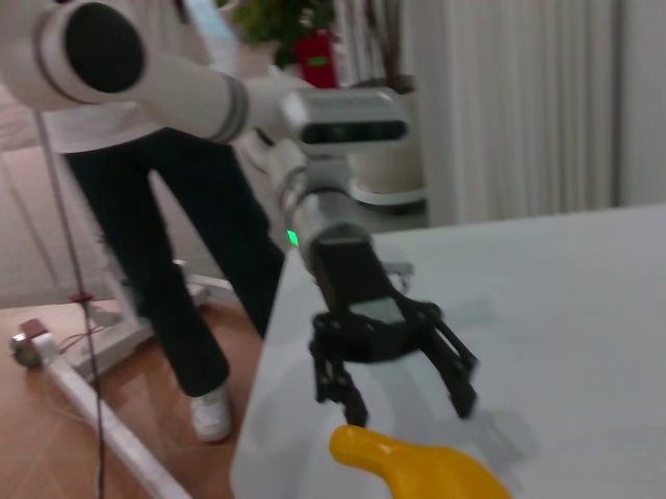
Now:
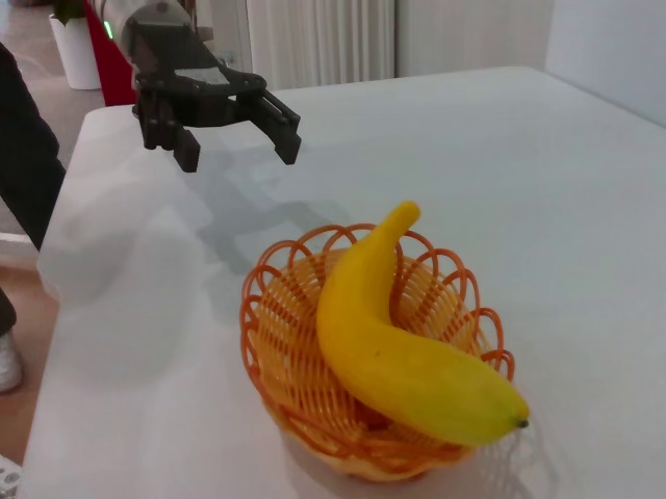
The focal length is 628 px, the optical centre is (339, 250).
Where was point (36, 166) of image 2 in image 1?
[250, 246]
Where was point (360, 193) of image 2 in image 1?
[552, 407]
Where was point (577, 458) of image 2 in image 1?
out of view
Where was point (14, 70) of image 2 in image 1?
[233, 163]
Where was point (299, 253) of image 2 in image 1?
out of view
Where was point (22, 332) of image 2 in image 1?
[235, 379]
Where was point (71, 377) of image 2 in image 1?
out of view
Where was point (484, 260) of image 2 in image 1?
out of view
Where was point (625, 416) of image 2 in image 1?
out of view
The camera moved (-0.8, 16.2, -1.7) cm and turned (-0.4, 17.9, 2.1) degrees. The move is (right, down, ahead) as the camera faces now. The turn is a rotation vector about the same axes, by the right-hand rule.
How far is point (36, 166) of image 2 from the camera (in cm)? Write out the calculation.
Same point in image 1: (250, 246)
Lens distortion: small
Corrected for the turn = (250, 246) rotated by (0.4, -17.9, -2.1) degrees = (33, 248)
Parallax in y = 248 − 166 = 82 px
Pixels from centre = 248 − 250 = -2 px
Depth = (focal length × move down − pixels from centre × move ahead) ÷ parallax = (628 × 16.2 − (-2) × (-1.7)) ÷ 82 = (10173.6 − 3.4) ÷ 82 = 10170.2 ÷ 82 = 124.0 cm
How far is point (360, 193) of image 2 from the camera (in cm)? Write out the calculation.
Same point in image 1: (552, 407)
Lens distortion: small
Corrected for the turn = (552, 407) rotated by (0.4, -17.9, -2.1) degrees = (353, 390)
Parallax in y = 390 − 193 = 197 px
Pixels from centre = 390 − 250 = 140 px
Depth = (focal length × move down − pixels from centre × move ahead) ÷ parallax = (628 × 16.2 − 140 × (-1.7)) ÷ 197 = (10173.6 − (-238)) ÷ 197 = 10411.6 ÷ 197 = 52.9 cm
